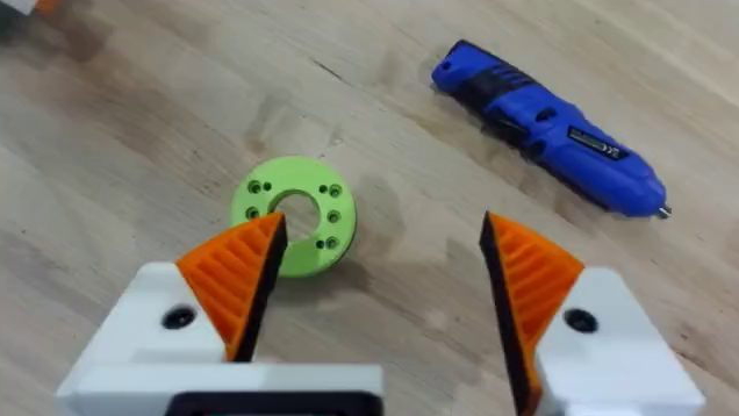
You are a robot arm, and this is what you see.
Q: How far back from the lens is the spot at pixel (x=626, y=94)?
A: ~0.367 m
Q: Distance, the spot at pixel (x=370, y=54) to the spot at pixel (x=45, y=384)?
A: ~0.333 m
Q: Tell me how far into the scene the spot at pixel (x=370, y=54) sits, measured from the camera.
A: ~0.346 m
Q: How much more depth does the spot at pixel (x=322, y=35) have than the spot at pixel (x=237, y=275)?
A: ~0.230 m
